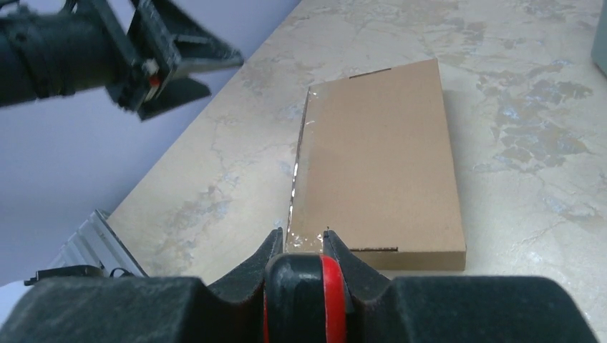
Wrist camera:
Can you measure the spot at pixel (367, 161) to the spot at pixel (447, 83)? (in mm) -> Around 205 mm.
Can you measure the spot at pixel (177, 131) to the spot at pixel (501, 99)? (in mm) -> Around 601 mm.
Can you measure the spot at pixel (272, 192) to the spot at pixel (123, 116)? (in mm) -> Around 342 mm.
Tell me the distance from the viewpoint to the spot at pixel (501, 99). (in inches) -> The spot at pixel (501, 99) sits about 16.1 in away.
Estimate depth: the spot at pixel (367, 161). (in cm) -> Somewhere near 36.1 cm.
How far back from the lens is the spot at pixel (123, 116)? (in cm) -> It's roughly 58.1 cm from the lens.
